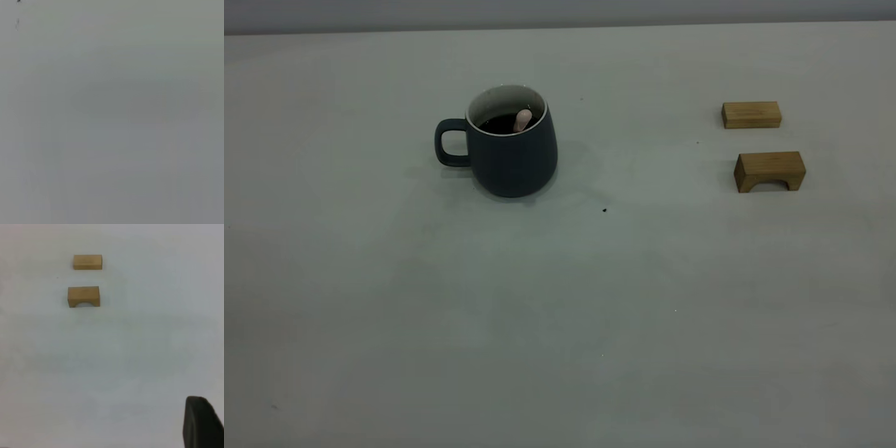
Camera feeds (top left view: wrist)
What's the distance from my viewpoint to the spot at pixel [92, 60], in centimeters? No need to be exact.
52 centimeters.
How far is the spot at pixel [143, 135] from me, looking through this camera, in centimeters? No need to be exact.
50 centimeters.
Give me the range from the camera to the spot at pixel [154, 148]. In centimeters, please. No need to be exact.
49 centimeters.
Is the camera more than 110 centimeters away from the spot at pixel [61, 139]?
No.
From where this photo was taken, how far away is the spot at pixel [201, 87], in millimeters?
504 millimeters.
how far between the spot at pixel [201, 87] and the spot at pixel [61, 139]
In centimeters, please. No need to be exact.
11 centimeters.
